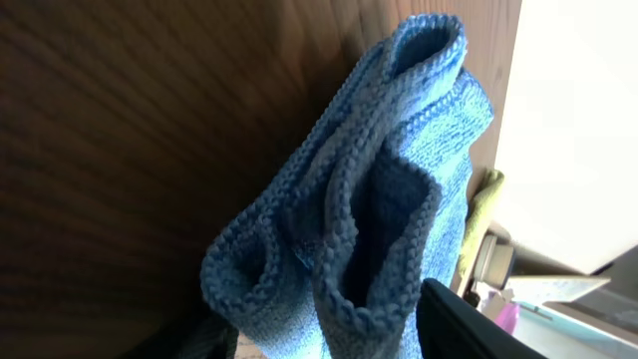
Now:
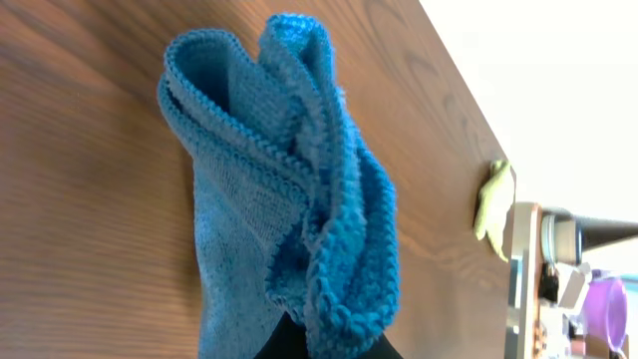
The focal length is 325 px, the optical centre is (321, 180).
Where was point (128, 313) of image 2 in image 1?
out of view
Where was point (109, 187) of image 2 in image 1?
out of view
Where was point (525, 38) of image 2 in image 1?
[615, 31]
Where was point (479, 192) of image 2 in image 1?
[473, 201]
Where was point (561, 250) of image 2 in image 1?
[492, 272]
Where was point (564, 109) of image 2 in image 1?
[586, 136]
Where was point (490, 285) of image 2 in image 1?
hidden
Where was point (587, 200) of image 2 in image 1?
[535, 233]
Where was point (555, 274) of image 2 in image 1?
[478, 293]
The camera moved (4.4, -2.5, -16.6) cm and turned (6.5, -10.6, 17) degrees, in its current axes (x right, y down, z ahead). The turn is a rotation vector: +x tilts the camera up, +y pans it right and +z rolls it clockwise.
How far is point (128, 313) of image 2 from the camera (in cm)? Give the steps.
Same point in image 1: out of view, so can't triangulate
Depth by eye ≈ 18.3 cm
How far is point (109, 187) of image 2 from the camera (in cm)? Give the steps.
Same point in image 1: out of view, so can't triangulate
Depth by eye ≈ 17.7 cm
